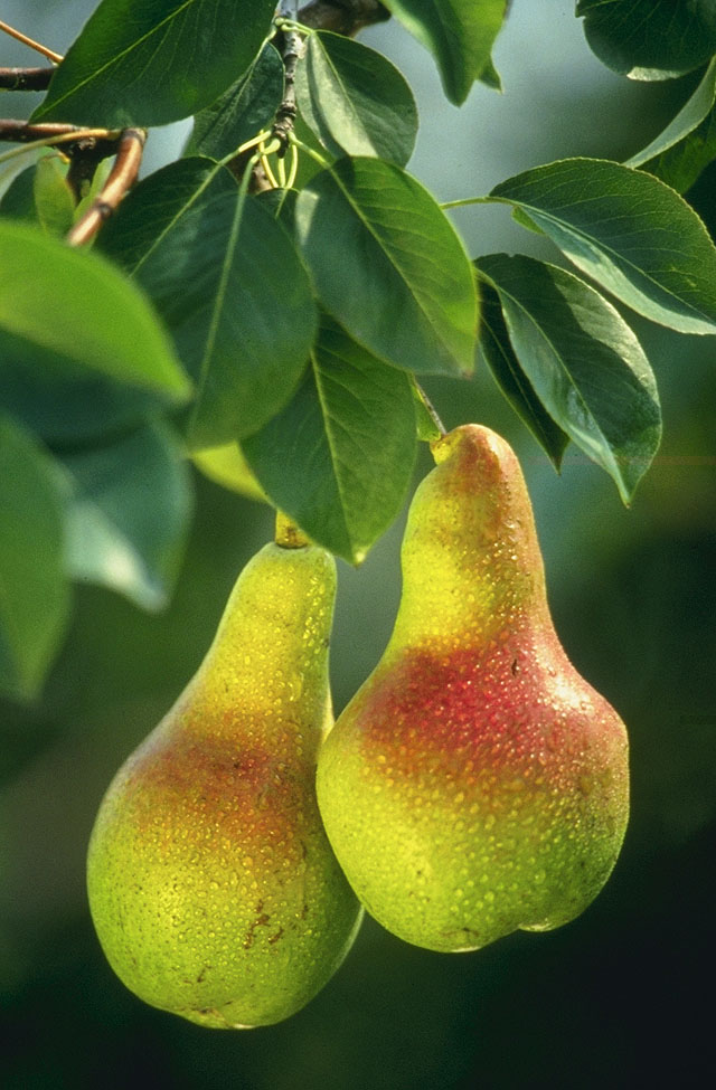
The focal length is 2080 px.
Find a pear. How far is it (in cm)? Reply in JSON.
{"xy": [474, 729], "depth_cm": 44.6}
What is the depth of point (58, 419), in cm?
31.2
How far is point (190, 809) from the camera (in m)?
0.460
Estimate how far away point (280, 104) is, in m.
0.473
